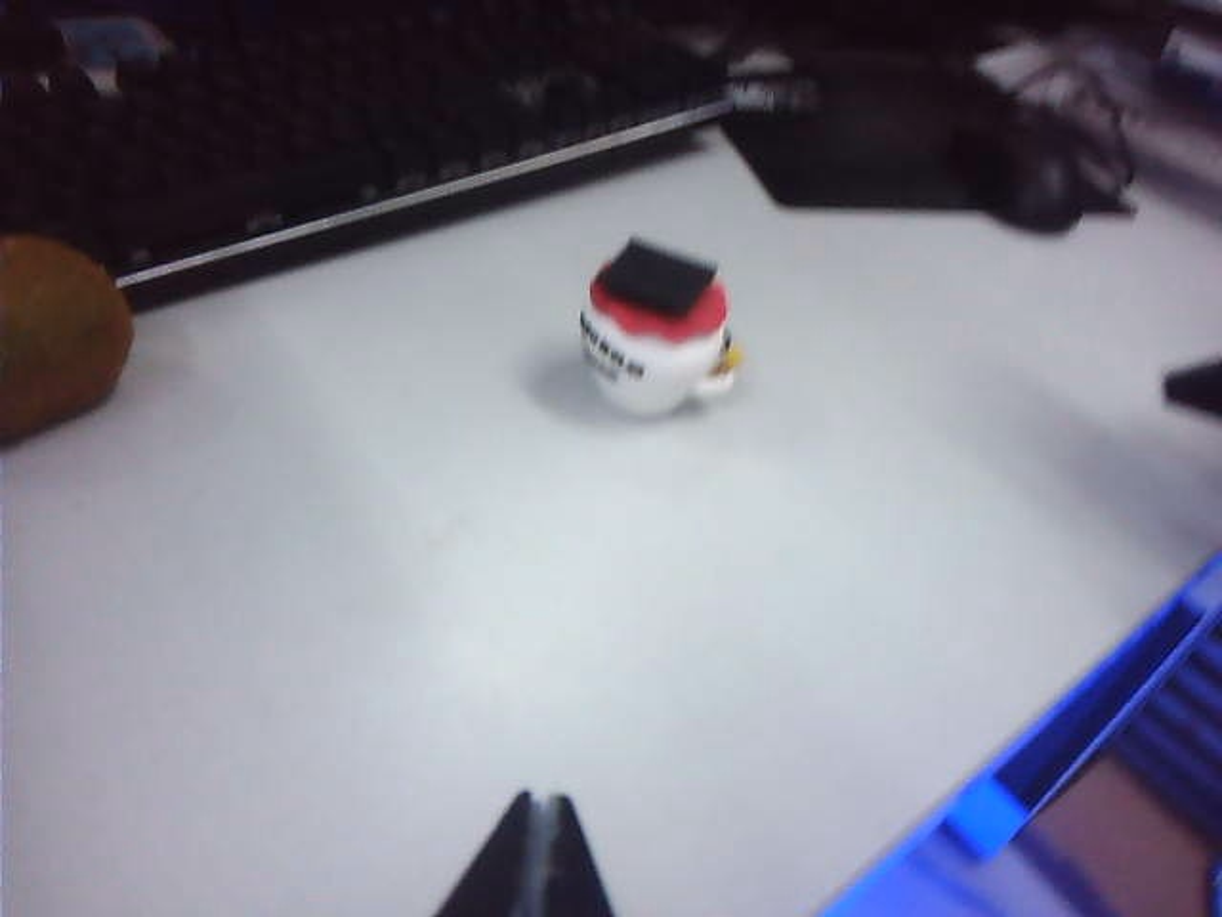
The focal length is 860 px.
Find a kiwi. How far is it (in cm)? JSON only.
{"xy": [58, 337], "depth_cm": 26.9}
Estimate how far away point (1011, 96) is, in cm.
71.3
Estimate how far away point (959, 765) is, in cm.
23.8
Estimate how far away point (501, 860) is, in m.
0.083
